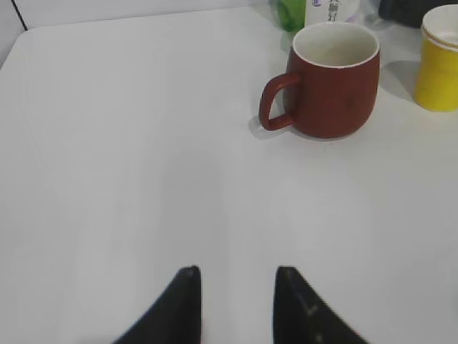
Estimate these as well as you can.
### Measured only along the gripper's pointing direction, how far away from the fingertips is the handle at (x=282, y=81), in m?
0.271 m ahead.

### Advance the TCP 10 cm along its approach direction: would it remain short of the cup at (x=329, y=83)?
yep

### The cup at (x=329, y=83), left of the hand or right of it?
Should be right.

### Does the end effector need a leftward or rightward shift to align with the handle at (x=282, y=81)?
Should be right.

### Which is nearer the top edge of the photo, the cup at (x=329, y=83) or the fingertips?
The cup at (x=329, y=83) is closer to the top edge than the fingertips.

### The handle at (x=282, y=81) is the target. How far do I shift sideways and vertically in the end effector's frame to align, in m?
It's 0.045 m right and 0.033 m up.

